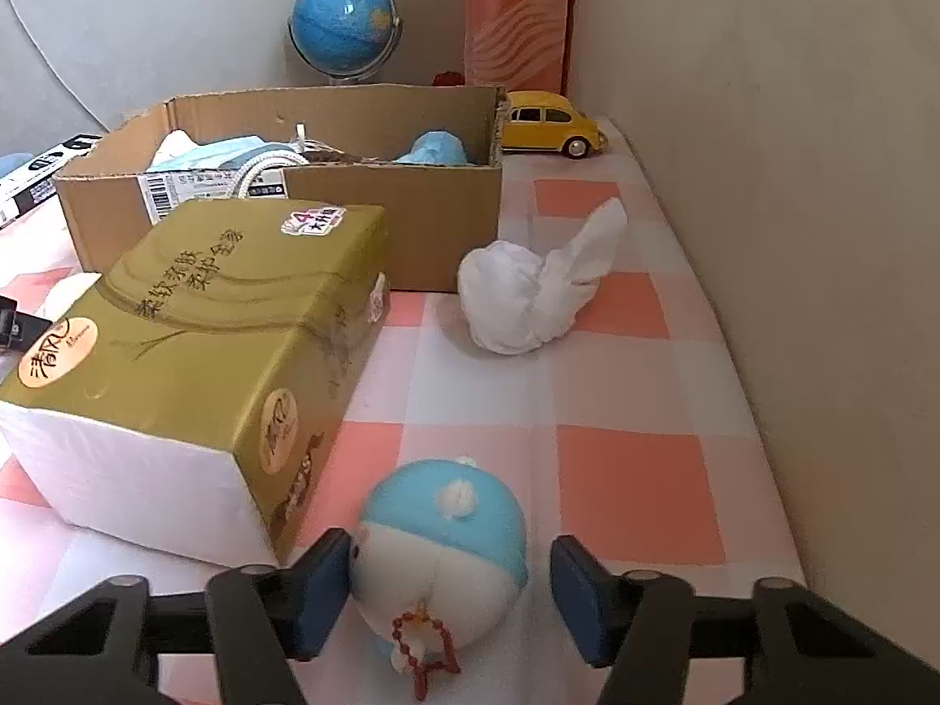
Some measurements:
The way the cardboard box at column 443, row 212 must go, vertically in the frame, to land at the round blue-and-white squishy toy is down.
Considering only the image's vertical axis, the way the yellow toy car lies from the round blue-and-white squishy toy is up.
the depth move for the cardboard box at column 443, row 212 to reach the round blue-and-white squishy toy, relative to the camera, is closer
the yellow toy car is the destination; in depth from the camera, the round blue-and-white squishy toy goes farther
